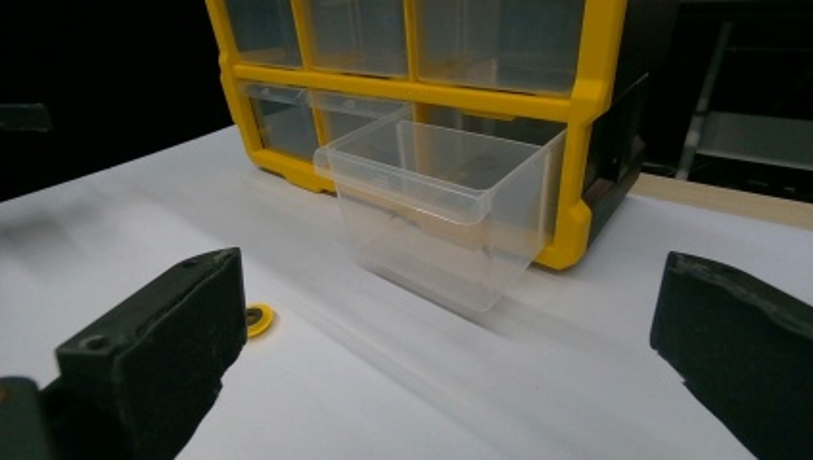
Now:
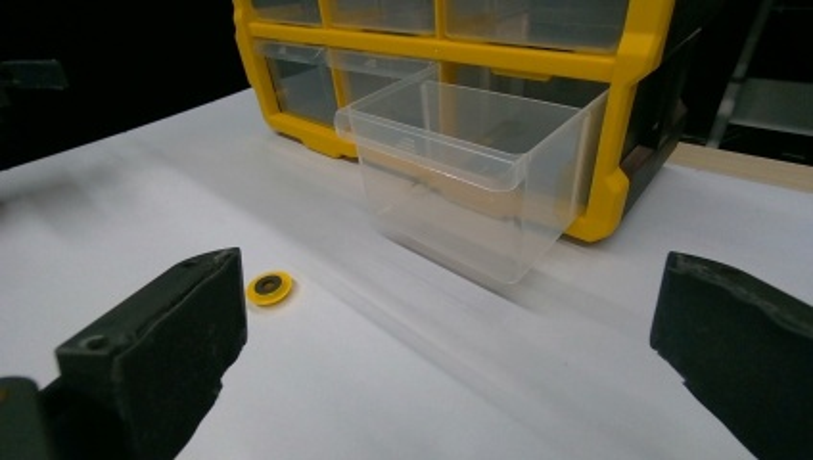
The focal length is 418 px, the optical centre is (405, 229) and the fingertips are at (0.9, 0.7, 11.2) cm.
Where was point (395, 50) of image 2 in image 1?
[372, 92]
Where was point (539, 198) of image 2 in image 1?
[510, 229]
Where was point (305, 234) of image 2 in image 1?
[287, 267]
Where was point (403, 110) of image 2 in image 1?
[380, 147]
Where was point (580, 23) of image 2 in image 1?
[540, 68]
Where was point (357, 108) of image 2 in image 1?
[336, 146]
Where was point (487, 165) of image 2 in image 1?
[455, 200]
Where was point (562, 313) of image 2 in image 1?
[534, 338]
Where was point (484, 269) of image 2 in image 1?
[458, 297]
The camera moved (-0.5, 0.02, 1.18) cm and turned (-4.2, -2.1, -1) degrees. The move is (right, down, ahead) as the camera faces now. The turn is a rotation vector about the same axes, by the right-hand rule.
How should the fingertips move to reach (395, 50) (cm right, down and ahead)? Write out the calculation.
Match in image 1: (372, 92)
Lens distortion: small
With the camera's turn undone = (372, 92) rotated by (4.2, 2.1, 1) degrees = (389, 57)
Disparity in y = 57 - 50 = 7 px, too small to triangulate
Depth by eye ≈ 30.7 cm
Right of the camera = (x - centre x) · depth / focal length = (395 - 405) · 30.7 / 418 = -0.7 cm
Down from the camera = (y - centre y) · depth / focal length = (50 - 229) · 30.7 / 418 = -13.1 cm
From the fingertips = (right, down, depth) - fingertips = (-0.7, -13.1, 30.7) - (0.9, 0.7, 11.2) = (-1.6, -13.8, 19.5) cm
Between the fingers? no
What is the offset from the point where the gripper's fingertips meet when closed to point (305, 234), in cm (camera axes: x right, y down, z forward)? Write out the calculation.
Match in image 1: (287, 267)
Lens distortion: small
With the camera's turn undone = (287, 267) rotated by (4.2, 2.1, 1) degrees = (303, 234)
Disparity in x = 303 - 305 = -2 px, too small to triangulate
Depth by eye ≈ 32.0 cm
Right of the camera = (x - centre x) · depth / focal length = (305 - 405) · 32.0 / 418 = -7.7 cm
Down from the camera = (y - centre y) · depth / focal length = (234 - 229) · 32.0 / 418 = 0.4 cm
From the fingertips = (right, down, depth) - fingertips = (-7.7, 0.4, 32.0) - (0.9, 0.7, 11.2) = (-8.6, -0.3, 20.8) cm
Between the fingers? no
